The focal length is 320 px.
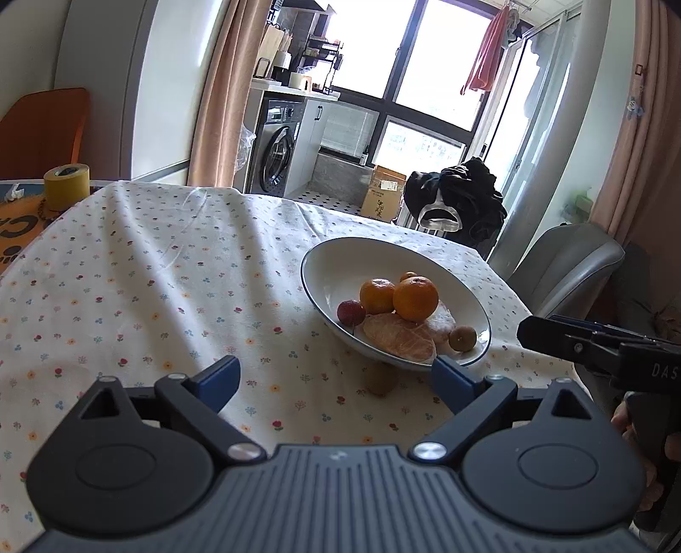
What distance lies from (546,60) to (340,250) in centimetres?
219.8

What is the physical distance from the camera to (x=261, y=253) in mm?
349

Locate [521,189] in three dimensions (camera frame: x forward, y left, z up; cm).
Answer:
(121.5, -83.6, 42.8)

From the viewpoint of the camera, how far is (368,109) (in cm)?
250.7

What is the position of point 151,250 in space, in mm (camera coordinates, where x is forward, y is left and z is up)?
(300, 200, 36)

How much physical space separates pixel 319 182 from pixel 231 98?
5.959 ft

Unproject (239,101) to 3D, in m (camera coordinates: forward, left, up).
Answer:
(1.066, 0.387, 0.727)

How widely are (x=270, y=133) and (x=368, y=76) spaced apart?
143.5 centimetres

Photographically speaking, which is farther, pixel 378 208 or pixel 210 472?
pixel 378 208

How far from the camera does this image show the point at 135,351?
20.3cm

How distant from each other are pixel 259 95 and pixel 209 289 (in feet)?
4.665

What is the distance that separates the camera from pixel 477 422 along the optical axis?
6.6 cm

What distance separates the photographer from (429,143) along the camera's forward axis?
100.36 inches

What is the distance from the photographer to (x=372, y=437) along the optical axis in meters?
0.209

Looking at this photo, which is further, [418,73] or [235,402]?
[418,73]

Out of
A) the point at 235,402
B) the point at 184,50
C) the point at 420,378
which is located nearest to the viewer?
the point at 235,402

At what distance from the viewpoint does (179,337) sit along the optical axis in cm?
22.0

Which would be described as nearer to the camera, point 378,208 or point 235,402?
point 235,402

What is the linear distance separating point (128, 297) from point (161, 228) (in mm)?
138

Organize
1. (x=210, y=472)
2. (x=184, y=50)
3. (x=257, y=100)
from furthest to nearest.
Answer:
(x=257, y=100) > (x=184, y=50) > (x=210, y=472)

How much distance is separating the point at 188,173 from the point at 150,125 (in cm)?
32.3

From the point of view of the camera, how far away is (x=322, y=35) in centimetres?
220.0

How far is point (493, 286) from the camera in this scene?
477mm
